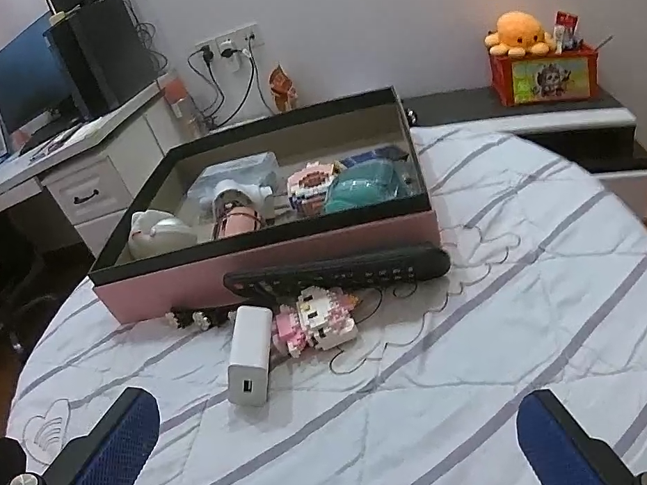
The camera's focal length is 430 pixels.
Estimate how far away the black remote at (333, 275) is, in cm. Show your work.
True size ~ 14.9 cm
Edge pixels: (231, 291), (449, 258)
Size in the image = sqrt((449 - 231)**2 + (291 - 258)**2) = 220 px
Distance = focal length * true size / size in the image = 430 * 14.9 / 220 = 29.1 cm
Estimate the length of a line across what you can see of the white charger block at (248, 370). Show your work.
True size ~ 6.1 cm
Edge pixels: (246, 406), (253, 306)
Size in the image = sqrt((253 - 246)**2 + (406 - 306)**2) = 100 px
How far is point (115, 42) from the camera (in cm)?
112.3
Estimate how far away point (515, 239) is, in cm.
28.9
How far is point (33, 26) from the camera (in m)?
1.104
